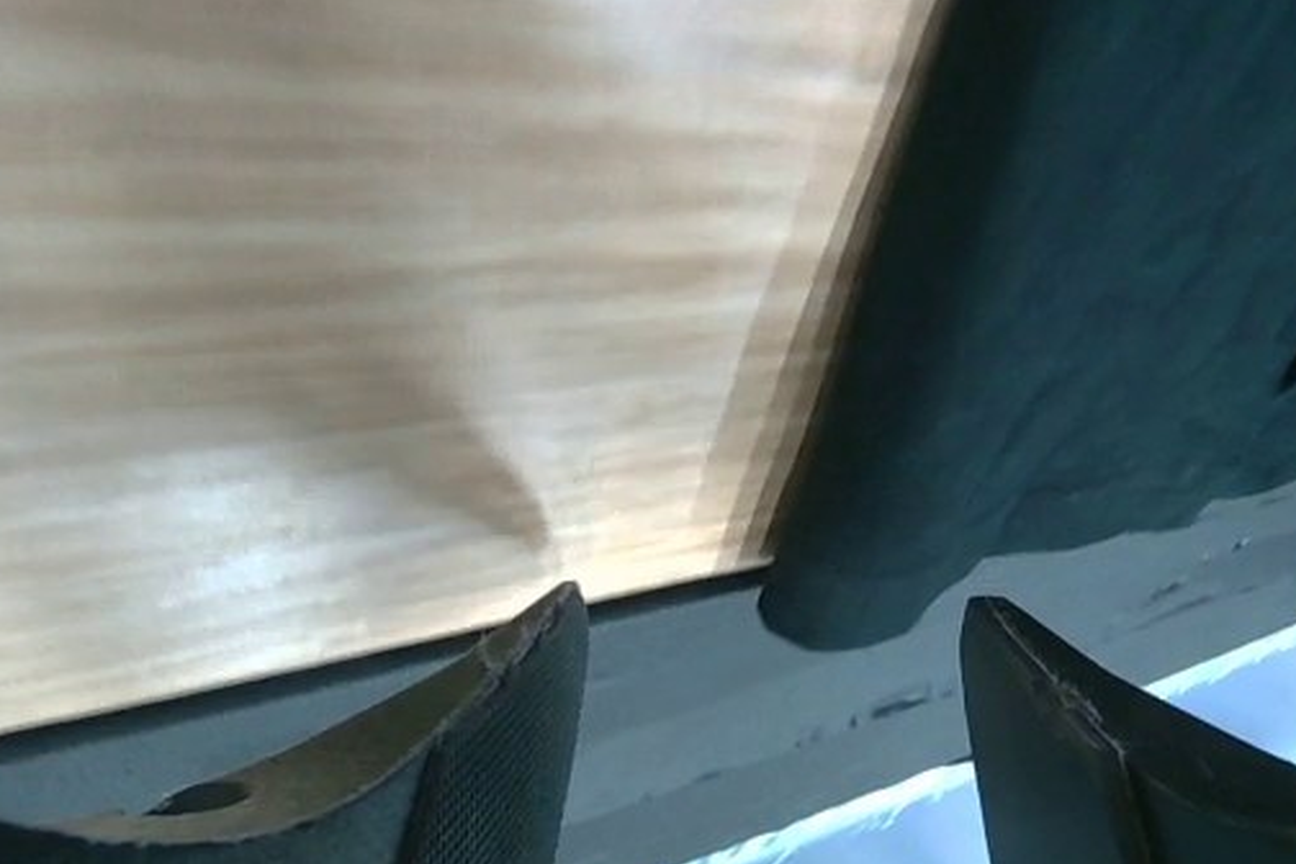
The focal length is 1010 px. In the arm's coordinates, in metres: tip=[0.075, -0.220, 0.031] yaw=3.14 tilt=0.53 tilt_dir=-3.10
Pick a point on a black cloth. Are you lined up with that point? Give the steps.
Black cloth: pixel (1248, 212)
Spot straight below the gripper: (707, 507)
Offset right in the image ≈ 0.100 m
Offset up in the image ≈ 0.027 m
Image right, in the arm's axes = (cos(yaw), sin(yaw)) = (cos(3.14), sin(3.14)) = (-1.000, 0.002)
Image up, in the arm's axes = (-sin(yaw), cos(yaw)) = (-0.002, -1.000)
Move = offset right * image right + offset up * image up = 0.100 * (-1.000, 0.002) + 0.027 * (-0.002, -1.000) = (-0.100, -0.027) m
New position = tip + move = (0.075, -0.220) + (-0.100, -0.027) = (-0.025, -0.247) m
Distance to move = sqrt((-0.100)^2 + (-0.027)^2) = 0.104 m
Lined up (within 0.02 m)? 0.104 >= 0.02, so no
